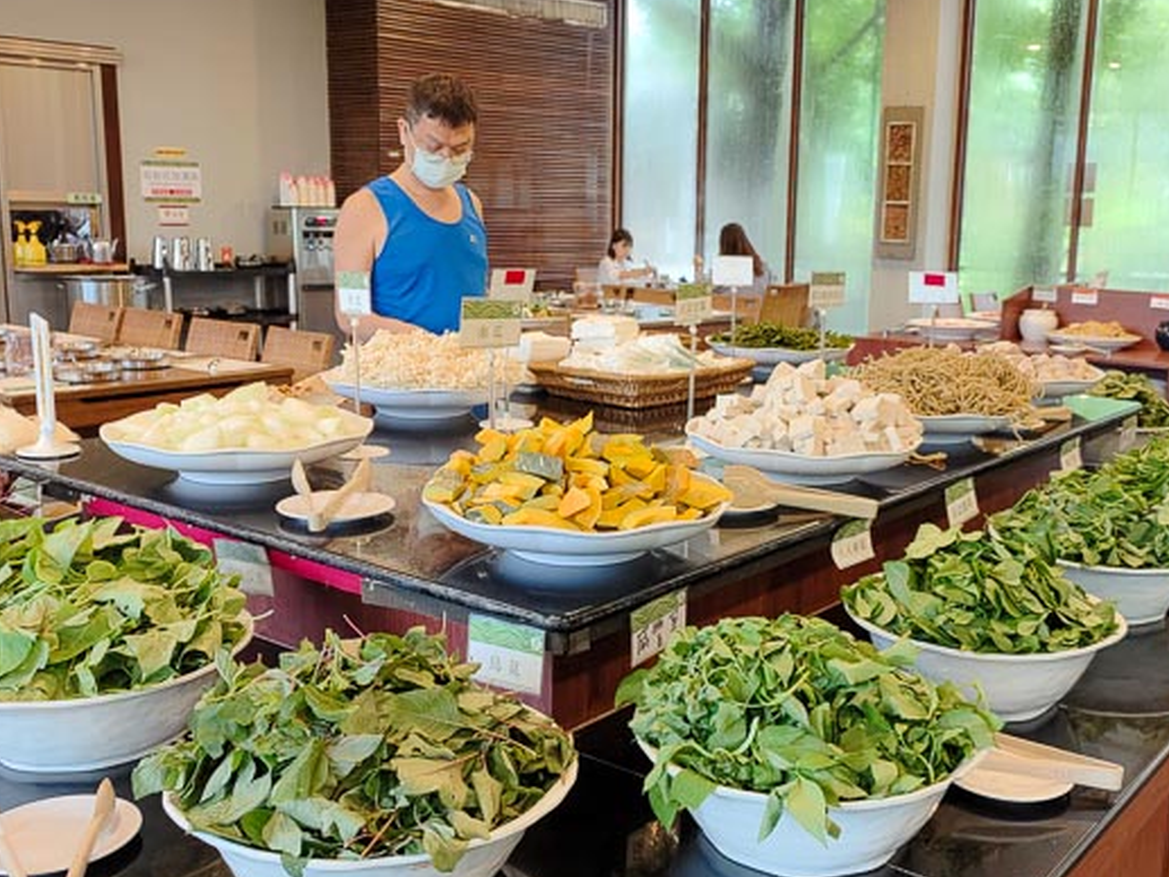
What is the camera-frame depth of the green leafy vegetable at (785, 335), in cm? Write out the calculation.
Edge pixels: (725, 337), (851, 345)
Actual size across the view ≈ 31.7 cm
Apparent size = sqrt((851 - 725)^2 + (345 - 337)^2) = 126 px
Focal length ≈ 1220 px
Distance = focal length * actual size / apparent size = 1220 * 31.7 / 126 = 306.9 cm
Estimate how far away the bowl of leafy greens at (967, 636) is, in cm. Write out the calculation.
Edge pixels: (887, 561), (1081, 680)
Actual size across the view ≈ 27.8 cm
Apparent size = sqrt((1081 - 887)^2 + (680 - 561)^2) = 228 px
Distance = focal length * actual size / apparent size = 1220 * 27.8 / 228 = 148.8 cm
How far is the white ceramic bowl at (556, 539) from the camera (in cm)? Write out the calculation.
Edge pixels: (424, 505), (721, 517)
Actual size across the view ≈ 35.3 cm
Apparent size = sqrt((721 - 424)^2 + (517 - 505)^2) = 297 px
Distance = focal length * actual size / apparent size = 1220 * 35.3 / 297 = 145.0 cm
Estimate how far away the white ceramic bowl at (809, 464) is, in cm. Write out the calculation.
Edge pixels: (686, 442), (906, 461)
Actual size across the view ≈ 34.9 cm
Apparent size = sqrt((906 - 686)^2 + (461 - 442)^2) = 221 px
Distance = focal length * actual size / apparent size = 1220 * 34.9 / 221 = 192.7 cm
